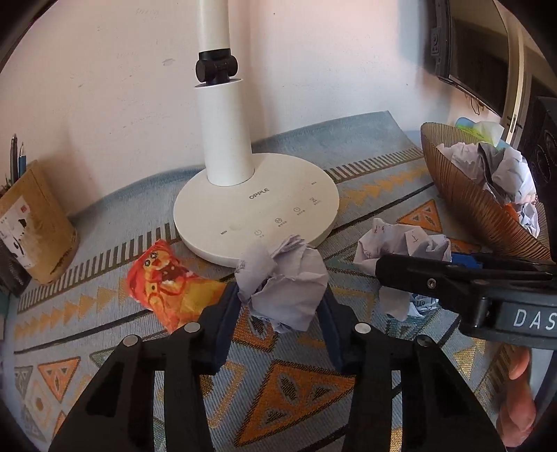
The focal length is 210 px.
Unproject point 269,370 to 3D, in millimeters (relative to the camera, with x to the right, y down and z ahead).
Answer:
(-4, 81, 107)

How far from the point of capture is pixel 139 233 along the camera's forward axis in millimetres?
187

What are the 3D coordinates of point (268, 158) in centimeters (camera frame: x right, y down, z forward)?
(-0.9, -8.6, 23.9)

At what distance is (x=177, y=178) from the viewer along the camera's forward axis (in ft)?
0.800

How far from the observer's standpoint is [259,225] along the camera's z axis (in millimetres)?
166

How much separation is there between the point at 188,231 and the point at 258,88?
19.3 cm

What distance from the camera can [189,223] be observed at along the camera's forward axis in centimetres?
17.0

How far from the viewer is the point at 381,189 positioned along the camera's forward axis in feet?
0.736

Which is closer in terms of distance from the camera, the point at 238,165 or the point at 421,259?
the point at 421,259

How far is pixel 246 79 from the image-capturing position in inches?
8.14

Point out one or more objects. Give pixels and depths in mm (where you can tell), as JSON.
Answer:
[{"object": "cardboard pen holder", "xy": [31, 226]}, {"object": "orange snack packet", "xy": [167, 289], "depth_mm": 118}, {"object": "dark screen", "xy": [480, 70]}]

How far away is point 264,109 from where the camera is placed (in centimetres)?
24.5

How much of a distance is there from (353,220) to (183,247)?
0.155 m

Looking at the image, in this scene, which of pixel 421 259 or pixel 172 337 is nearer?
pixel 172 337

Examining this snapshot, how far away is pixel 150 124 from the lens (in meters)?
0.190

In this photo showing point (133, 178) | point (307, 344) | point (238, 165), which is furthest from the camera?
point (133, 178)

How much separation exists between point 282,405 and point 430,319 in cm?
11.8

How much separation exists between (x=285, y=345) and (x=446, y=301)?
93mm
